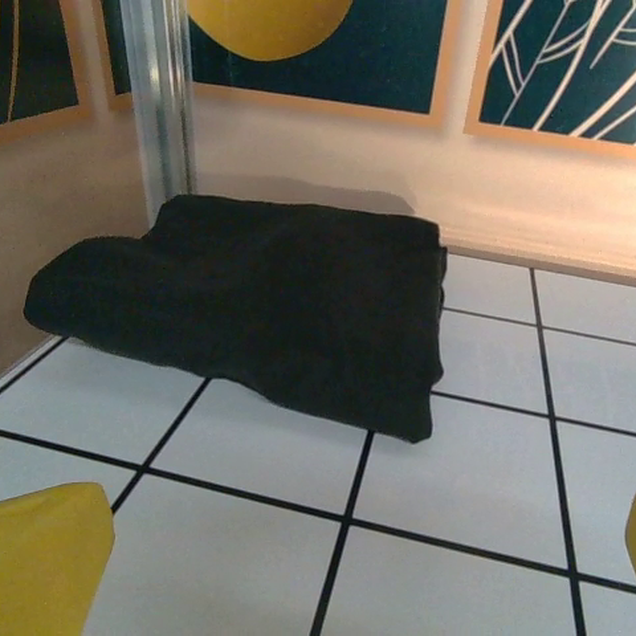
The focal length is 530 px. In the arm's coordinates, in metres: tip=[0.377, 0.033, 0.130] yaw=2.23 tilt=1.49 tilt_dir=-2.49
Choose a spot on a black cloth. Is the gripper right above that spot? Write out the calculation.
Black cloth: at (309, 305)
Going straight down, the gripper lands: below the image
Error right in the image ≈ -0.027 m
Error up in the image ≈ 0.202 m
Image right, in the arm's axes = (cos(yaw), sin(yaw)) = (cos(2.23), sin(2.23)) = (-0.612, 0.790)
Image up, in the arm's axes = (-sin(yaw), cos(yaw)) = (-0.790, -0.612)
Move = error right × image right + error up × image up = -0.027 × (-0.612, 0.790) + 0.202 × (-0.790, -0.612) = (-0.143, -0.145) m
New position = tip + move = (0.377, 0.033) + (-0.143, -0.145) = (0.234, -0.112) m
Distance to move = √((-0.143)² + (-0.145)²) = 0.204 m
Lined up (within 0.02 m)? 0.204 ≥ 0.02, so no
